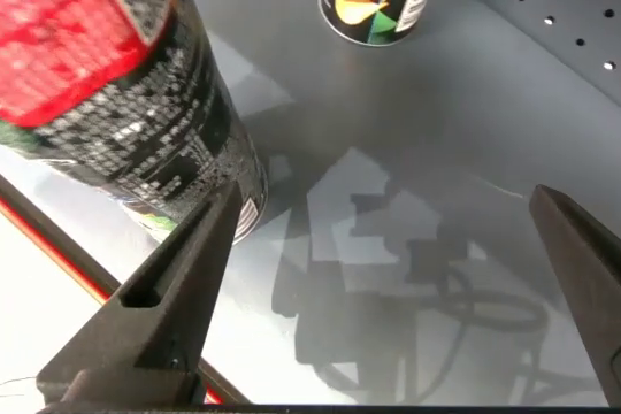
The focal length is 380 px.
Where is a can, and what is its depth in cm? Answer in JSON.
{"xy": [375, 22], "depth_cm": 25.2}
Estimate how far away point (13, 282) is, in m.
0.186
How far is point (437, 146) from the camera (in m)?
0.256
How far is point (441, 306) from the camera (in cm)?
22.0
